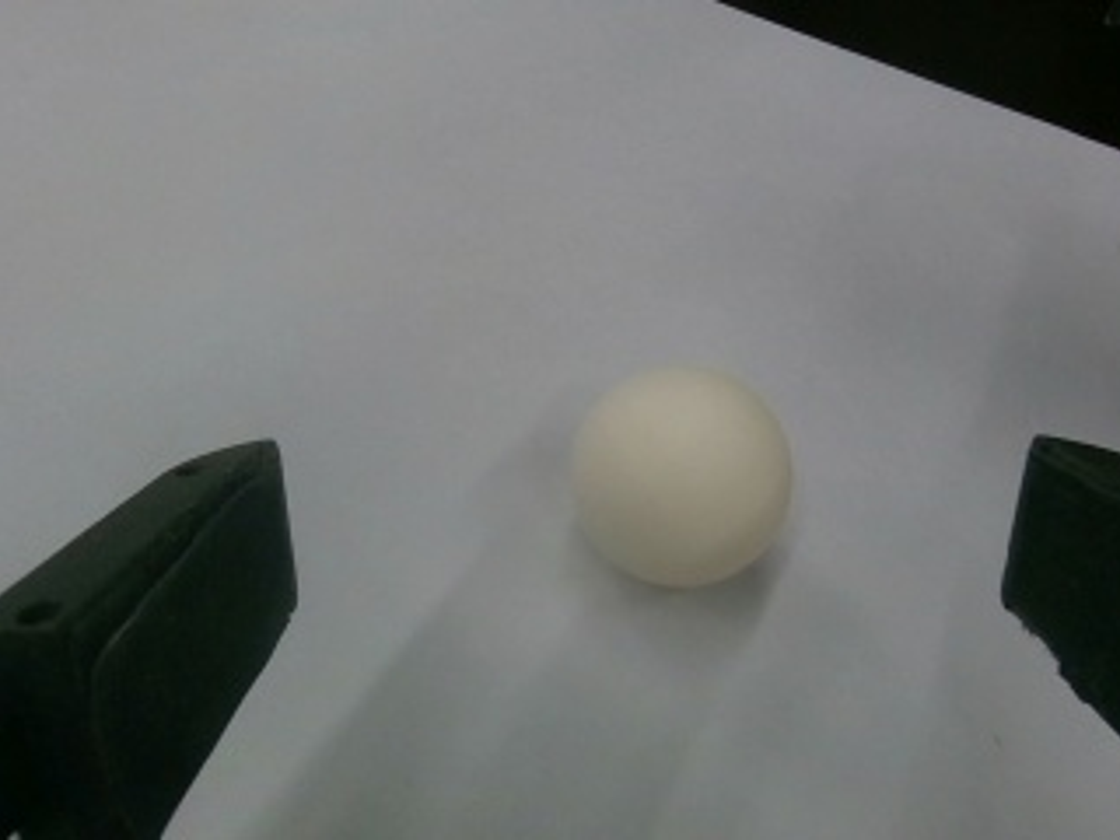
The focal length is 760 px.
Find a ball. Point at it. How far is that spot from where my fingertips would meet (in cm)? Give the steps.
Where the fingertips would meet: at (635, 471), depth: about 11.4 cm
Ball: at (680, 474), depth: about 12.4 cm
Ahead = object depth - fingertip depth = 12.4 - 11.4 = 1.0 cm
Right of the fingertips: about 0.8 cm
Down from the fingertips: about 0.1 cm
Total distance = sqrt(ahead^2 + right^2 + down^2) = sqrt(1.0^2 + 0.8^2 + 0.1^2) = 1.3 cm
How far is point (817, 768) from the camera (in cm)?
13.0
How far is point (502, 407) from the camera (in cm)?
17.4
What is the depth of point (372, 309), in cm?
19.0
